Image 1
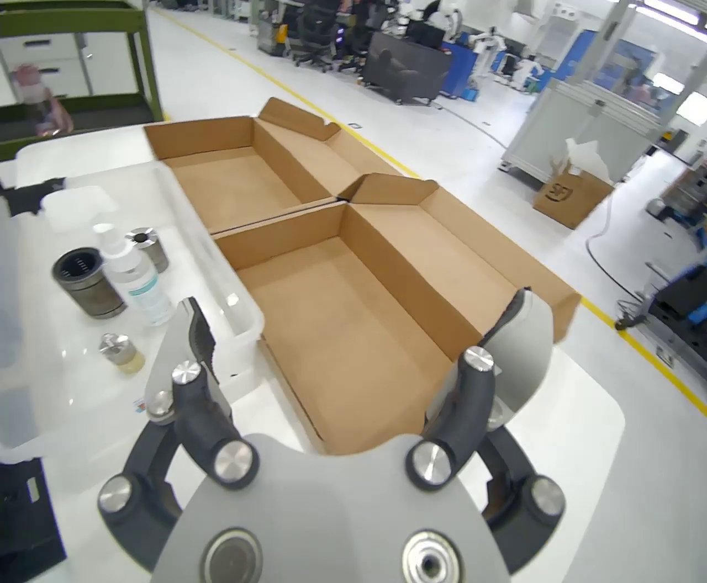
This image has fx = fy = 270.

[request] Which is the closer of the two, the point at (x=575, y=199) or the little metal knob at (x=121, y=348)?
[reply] the little metal knob at (x=121, y=348)
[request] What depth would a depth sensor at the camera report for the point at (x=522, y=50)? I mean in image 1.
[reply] ~5156 mm
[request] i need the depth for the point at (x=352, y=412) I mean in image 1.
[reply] ~288 mm
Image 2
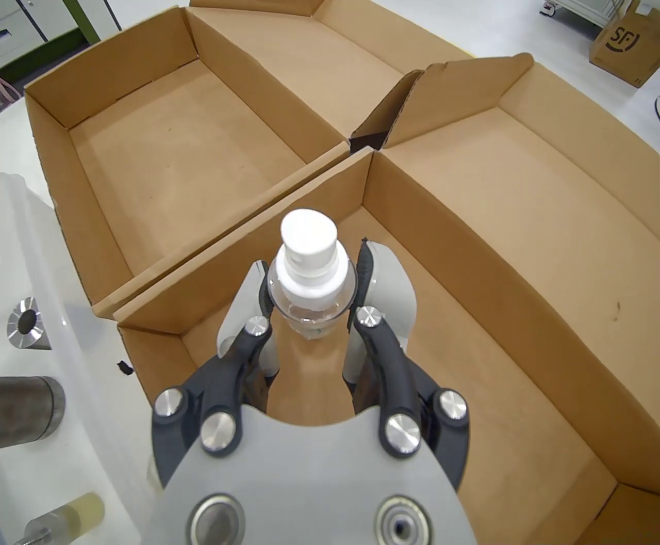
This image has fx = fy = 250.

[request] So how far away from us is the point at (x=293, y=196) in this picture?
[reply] ~170 mm
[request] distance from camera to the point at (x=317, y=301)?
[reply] ~93 mm
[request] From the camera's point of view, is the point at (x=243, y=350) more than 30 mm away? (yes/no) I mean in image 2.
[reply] yes
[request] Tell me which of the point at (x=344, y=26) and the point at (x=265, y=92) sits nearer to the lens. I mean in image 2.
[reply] the point at (x=265, y=92)
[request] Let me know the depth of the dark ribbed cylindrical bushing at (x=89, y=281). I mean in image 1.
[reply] ~259 mm
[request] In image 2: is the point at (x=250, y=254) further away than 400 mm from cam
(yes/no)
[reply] no
